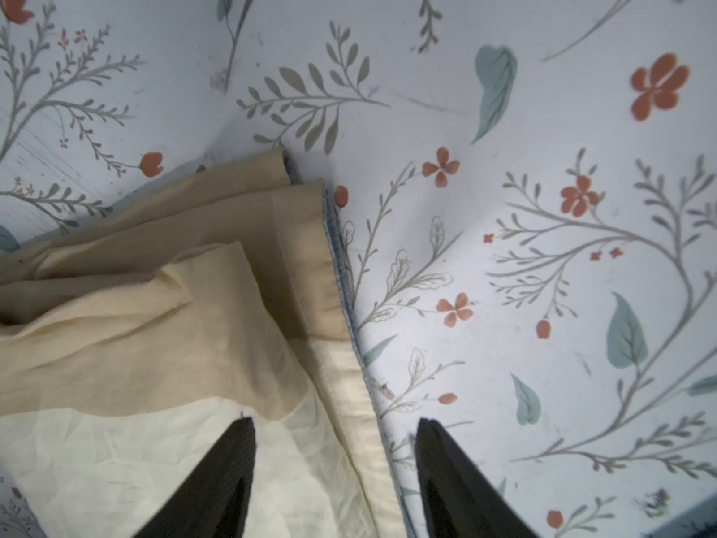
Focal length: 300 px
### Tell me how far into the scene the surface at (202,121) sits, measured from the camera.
It's about 119 mm away.

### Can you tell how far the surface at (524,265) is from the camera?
125 mm.

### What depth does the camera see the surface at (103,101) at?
Around 119 mm.

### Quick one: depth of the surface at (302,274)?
It's about 122 mm away.

